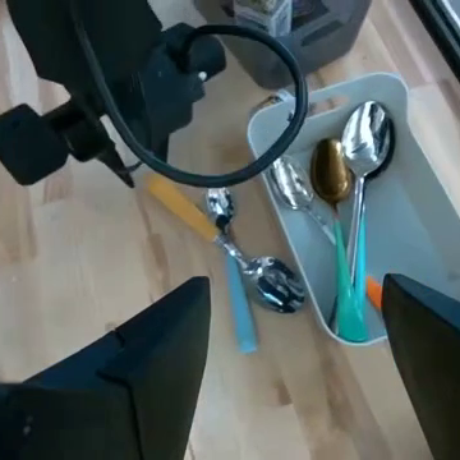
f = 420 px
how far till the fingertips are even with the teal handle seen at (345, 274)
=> 19.2 cm
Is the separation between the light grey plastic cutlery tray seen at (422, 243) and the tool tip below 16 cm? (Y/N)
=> N
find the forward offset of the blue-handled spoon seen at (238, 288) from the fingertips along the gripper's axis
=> 22.4 cm
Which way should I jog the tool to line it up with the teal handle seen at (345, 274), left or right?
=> right
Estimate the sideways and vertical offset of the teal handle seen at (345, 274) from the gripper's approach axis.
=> right by 5.0 cm, then down by 9.0 cm
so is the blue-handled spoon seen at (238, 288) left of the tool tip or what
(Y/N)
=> Y
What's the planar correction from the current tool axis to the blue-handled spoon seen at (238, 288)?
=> left by 3.5 cm, then down by 12.0 cm
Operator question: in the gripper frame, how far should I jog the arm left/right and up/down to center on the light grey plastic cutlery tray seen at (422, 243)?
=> right by 12.7 cm, then down by 8.7 cm
